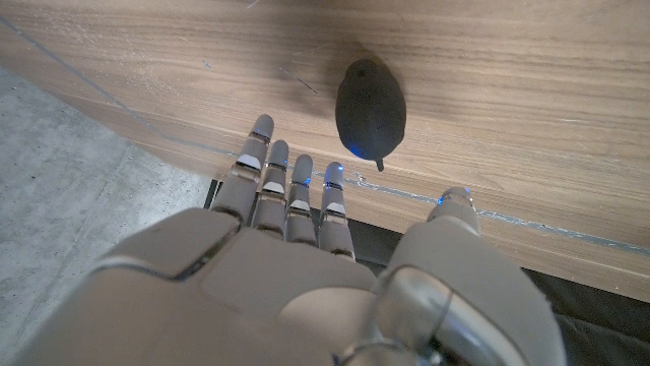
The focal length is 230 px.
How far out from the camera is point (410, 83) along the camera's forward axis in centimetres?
16.5

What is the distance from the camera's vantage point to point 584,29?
10.8 centimetres

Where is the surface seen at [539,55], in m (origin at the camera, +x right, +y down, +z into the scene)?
(0.115, -0.068, 0.123)

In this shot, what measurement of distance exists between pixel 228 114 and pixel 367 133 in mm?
221

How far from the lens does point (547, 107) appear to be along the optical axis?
0.149m

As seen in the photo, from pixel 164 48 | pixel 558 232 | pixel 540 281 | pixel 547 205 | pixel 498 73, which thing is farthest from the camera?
pixel 540 281

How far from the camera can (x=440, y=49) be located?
0.136 metres

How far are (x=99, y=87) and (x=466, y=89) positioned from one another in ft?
1.612

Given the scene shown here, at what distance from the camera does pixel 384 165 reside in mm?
286

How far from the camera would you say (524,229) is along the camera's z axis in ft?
1.076

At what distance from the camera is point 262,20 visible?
0.157 metres

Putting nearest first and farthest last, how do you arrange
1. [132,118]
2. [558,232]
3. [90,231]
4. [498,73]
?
[498,73] → [558,232] → [132,118] → [90,231]

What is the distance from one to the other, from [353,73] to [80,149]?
2.268ft

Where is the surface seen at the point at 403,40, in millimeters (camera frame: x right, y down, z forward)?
(45, -85, 138)

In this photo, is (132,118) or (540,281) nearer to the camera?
(132,118)

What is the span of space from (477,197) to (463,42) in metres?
0.212

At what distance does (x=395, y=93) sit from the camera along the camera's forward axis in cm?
14.2

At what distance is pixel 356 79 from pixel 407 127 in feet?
0.298

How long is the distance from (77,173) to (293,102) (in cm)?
61.1

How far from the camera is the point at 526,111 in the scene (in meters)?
0.156

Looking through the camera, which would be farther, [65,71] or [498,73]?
[65,71]

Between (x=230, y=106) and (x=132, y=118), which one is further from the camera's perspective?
(x=132, y=118)

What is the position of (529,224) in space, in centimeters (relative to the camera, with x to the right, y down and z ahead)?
(27.3, 4.2, 30.8)
